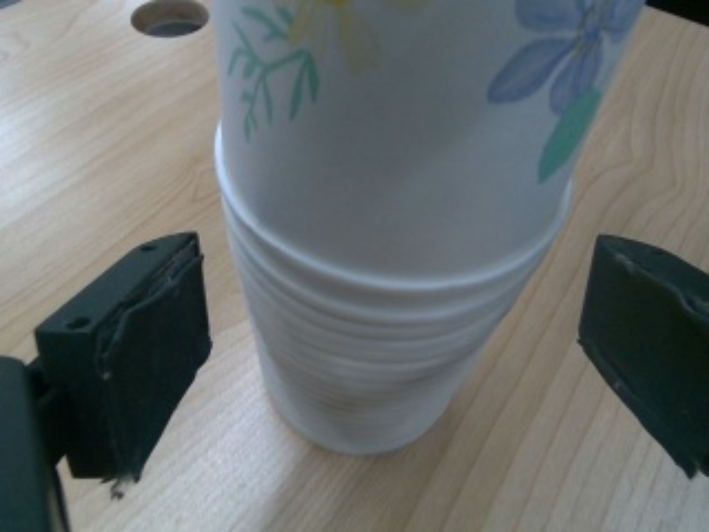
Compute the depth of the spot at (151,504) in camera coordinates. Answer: The distance between the lens and the spot at (151,504) is 15.4 centimetres.
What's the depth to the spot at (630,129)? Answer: The range from the camera to the spot at (630,129) is 27.6 centimetres.
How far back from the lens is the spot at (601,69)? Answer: The photo places the spot at (601,69) at a depth of 6.3 centimetres.
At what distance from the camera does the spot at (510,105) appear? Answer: In camera coordinates, the spot at (510,105) has a depth of 6.1 centimetres.
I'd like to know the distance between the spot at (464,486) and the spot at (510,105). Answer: A string stretched from the spot at (464,486) to the spot at (510,105) would measure 13.9 centimetres.
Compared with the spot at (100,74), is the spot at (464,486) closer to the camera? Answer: Yes
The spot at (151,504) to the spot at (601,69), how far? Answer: The distance separating the spot at (151,504) and the spot at (601,69) is roughly 16.8 centimetres.
